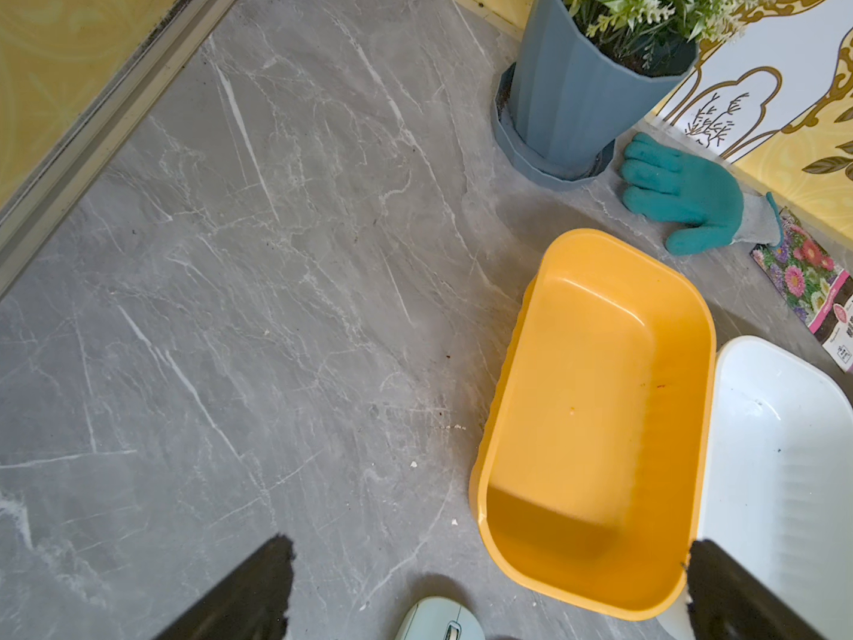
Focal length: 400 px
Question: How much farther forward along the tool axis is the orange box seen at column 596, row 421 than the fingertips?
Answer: 217 millimetres.

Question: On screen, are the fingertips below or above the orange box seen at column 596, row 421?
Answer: Below.

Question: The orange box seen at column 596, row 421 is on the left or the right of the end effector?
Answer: Right.

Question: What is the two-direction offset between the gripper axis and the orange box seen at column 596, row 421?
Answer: 98 millimetres right, then 132 millimetres down.

